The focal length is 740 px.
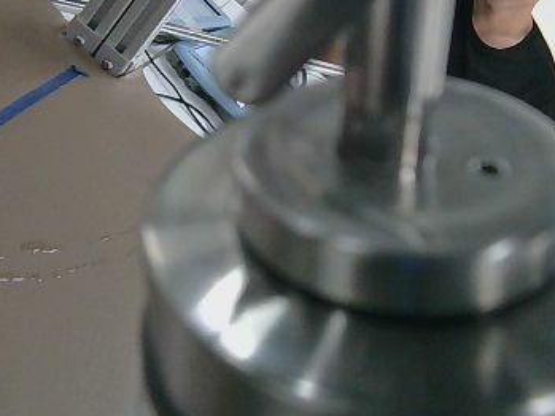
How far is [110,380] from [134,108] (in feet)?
0.939

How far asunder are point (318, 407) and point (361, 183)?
0.035 metres

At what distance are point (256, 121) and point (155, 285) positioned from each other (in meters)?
0.034

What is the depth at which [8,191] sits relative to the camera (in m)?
0.493

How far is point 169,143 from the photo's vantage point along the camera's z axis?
66.1 cm

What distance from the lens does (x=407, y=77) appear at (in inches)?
4.45

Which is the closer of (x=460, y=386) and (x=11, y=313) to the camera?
(x=460, y=386)

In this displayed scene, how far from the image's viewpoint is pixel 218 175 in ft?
0.436

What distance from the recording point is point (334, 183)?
0.118 m

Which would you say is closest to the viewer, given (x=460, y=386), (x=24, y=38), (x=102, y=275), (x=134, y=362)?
(x=460, y=386)

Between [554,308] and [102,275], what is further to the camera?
[102,275]

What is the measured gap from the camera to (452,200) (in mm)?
115

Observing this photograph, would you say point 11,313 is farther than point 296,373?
Yes

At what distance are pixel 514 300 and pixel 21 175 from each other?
454 mm

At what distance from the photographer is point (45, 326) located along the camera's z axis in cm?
44.2

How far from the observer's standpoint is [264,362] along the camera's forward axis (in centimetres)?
10.9

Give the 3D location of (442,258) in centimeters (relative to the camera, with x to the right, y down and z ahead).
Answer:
(2.4, 0.7, 10.7)

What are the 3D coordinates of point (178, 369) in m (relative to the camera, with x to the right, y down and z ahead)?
(-0.015, 0.025, 0.117)

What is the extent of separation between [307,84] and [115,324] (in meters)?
0.373

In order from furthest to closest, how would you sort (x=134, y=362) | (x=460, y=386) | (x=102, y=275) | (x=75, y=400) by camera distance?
(x=102, y=275) > (x=134, y=362) > (x=75, y=400) > (x=460, y=386)

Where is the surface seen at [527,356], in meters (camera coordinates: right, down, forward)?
(0.036, 0.021, 0.108)

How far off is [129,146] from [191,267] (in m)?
0.512

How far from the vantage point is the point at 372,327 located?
112 millimetres
